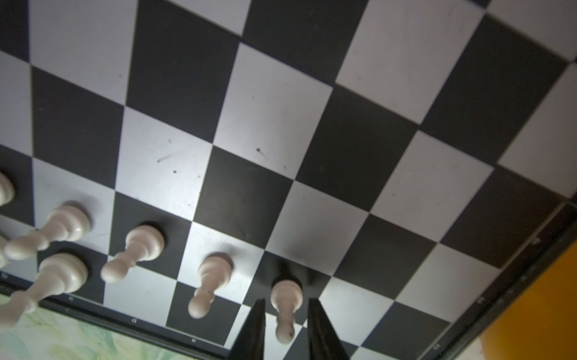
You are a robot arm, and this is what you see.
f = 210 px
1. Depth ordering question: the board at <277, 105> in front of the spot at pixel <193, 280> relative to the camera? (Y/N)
Y
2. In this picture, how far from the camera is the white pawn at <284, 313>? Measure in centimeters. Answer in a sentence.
The estimated depth of the white pawn at <284, 313> from the camera is 8.8 centimeters.
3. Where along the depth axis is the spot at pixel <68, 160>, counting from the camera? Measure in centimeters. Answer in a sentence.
The range from the camera to the spot at pixel <68, 160> is 8.9 centimeters.
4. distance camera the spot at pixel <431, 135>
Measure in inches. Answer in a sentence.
From where the picture was taken, the spot at pixel <431, 135> is about 3.2 inches away.
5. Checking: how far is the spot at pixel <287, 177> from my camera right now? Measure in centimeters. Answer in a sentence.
The camera is separated from the spot at pixel <287, 177> by 8.8 centimeters.
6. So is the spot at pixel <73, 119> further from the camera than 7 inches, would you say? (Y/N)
N
